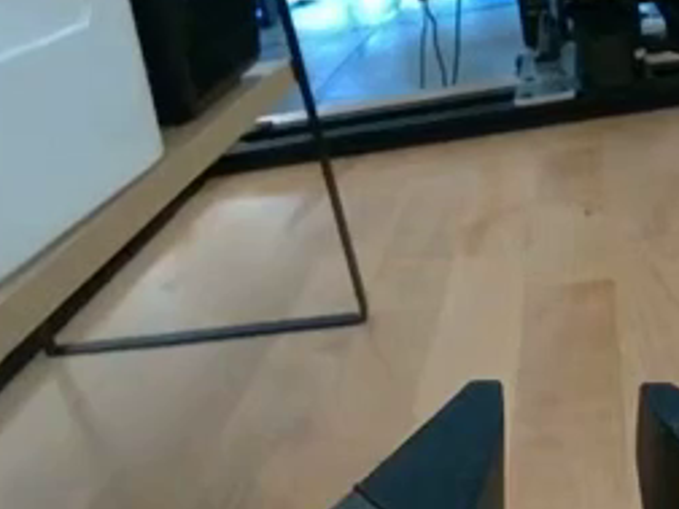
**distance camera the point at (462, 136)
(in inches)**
29.2 inches

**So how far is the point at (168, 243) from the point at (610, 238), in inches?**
13.3 inches

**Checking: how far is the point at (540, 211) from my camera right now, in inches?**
22.2 inches

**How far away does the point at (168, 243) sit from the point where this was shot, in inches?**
26.9 inches

